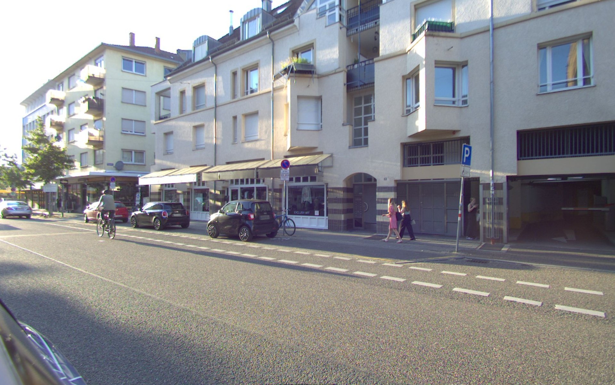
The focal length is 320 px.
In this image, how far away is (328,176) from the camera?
15.4 m

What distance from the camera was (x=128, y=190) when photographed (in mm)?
37954

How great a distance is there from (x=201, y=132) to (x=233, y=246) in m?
13.6

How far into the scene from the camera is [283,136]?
1718 centimetres

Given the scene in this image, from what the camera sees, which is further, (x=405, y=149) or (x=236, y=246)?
(x=405, y=149)

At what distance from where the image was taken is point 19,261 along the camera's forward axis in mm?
7620

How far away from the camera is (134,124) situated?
3332cm

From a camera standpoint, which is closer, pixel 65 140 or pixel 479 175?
pixel 479 175

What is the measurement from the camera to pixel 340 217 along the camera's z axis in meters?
14.9

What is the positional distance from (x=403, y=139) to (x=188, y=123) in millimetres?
15752

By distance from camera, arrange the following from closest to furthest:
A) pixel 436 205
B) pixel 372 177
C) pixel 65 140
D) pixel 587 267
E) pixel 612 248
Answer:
pixel 587 267
pixel 612 248
pixel 436 205
pixel 372 177
pixel 65 140

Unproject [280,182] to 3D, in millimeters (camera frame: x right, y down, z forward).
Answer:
(-1199, -490, 17256)

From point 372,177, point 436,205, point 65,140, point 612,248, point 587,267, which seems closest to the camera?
point 587,267

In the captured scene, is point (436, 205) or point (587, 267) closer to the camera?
point (587, 267)

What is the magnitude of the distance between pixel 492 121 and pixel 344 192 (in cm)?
648

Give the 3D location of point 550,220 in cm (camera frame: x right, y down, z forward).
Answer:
(1566, 177, 2022)

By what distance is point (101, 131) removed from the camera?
107ft

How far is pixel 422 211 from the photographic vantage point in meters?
14.0

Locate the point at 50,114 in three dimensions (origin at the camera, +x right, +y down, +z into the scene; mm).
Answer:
(-33524, -10005, 42508)

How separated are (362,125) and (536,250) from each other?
32.1 ft

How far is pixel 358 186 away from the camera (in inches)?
654

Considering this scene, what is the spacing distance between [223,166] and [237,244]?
32.3 ft

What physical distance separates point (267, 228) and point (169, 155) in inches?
599
